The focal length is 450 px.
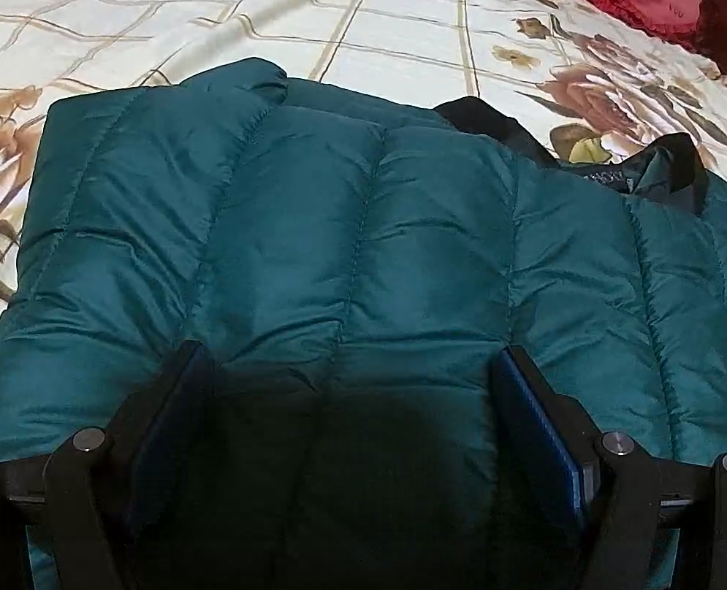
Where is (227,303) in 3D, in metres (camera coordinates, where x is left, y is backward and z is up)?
(0.035, -0.111, -0.003)

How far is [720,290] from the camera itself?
137mm

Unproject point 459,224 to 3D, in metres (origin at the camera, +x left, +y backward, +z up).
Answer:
(-0.029, -0.132, 0.021)

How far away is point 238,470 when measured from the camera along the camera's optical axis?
9.1cm

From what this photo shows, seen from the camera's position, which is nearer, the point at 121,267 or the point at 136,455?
the point at 136,455

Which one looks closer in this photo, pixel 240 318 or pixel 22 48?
pixel 240 318

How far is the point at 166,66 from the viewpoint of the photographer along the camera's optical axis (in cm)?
24.8

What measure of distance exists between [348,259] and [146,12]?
1.259 ft

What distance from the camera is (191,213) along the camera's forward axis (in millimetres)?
123

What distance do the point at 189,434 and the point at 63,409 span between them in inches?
1.33

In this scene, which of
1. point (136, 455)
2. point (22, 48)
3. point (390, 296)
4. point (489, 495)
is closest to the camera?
point (136, 455)

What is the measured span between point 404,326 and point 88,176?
0.364ft

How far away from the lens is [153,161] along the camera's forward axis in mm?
131

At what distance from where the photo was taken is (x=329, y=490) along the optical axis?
3.52 inches

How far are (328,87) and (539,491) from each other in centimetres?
19.4

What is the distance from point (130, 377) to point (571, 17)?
2.585 feet

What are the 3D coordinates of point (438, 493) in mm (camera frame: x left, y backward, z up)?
(-16, -91, -44)

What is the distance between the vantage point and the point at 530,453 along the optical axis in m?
0.086

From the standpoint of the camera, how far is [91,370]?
0.314ft

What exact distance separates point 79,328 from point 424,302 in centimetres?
9.1

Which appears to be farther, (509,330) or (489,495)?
(509,330)

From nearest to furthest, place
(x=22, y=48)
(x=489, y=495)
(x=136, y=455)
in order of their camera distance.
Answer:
(x=136, y=455)
(x=489, y=495)
(x=22, y=48)

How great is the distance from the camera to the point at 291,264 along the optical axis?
0.388ft
